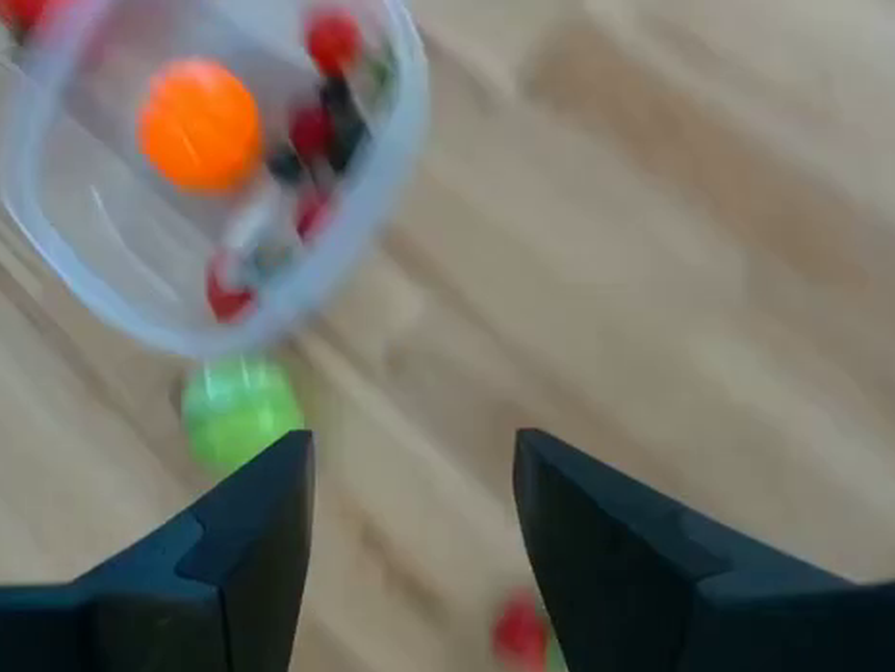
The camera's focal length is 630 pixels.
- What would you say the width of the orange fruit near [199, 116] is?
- about 5.2cm
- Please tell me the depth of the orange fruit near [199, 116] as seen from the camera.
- about 25.8cm
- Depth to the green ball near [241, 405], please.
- about 23.9cm
